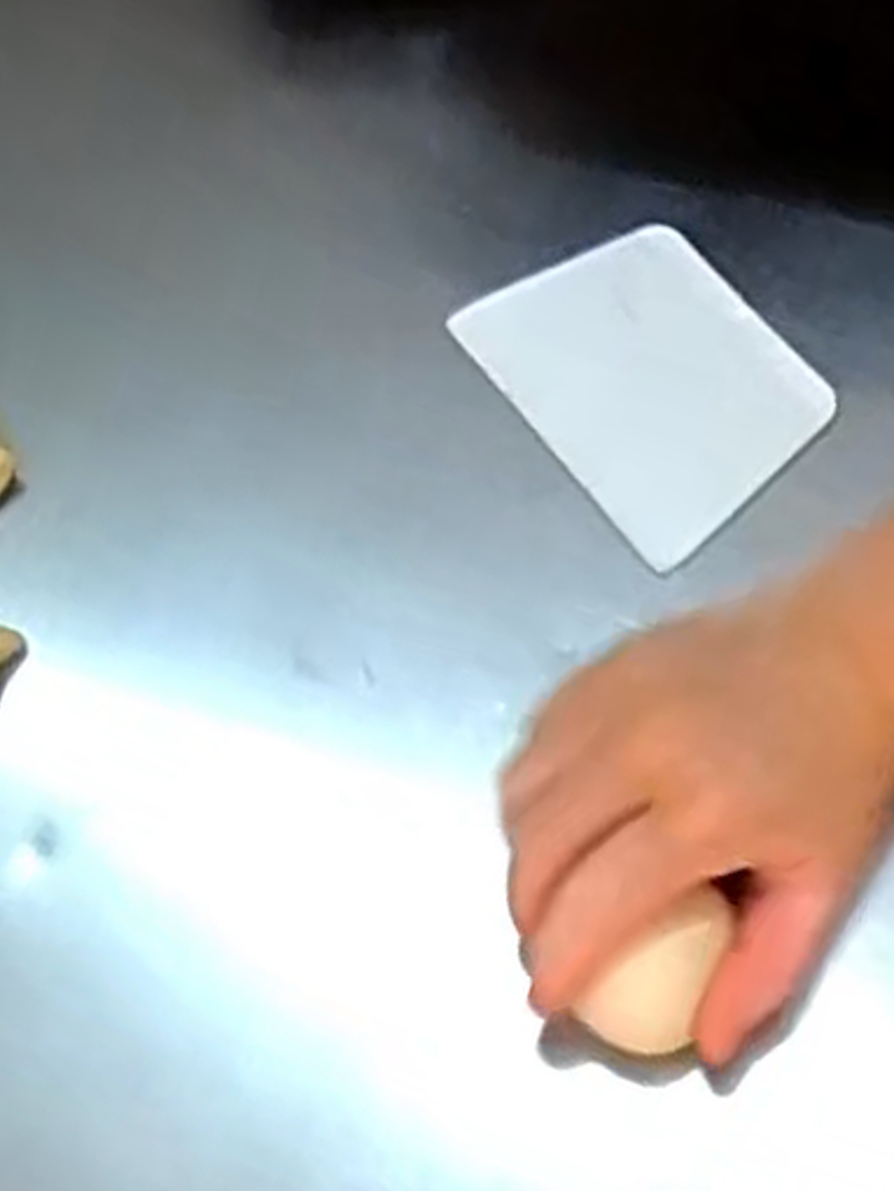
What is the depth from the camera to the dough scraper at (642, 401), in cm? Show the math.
Opposite edges: (492, 292), (707, 544)
Real size across the line of sight ≈ 12.2 cm
Size in pixels = √((707 - 492)² + (544 - 292)²) = 331 px
Focal length ≈ 1600 px
Depth = focal length · real size / size in pixels = 1600 · 12.2 / 331 = 59.0 cm
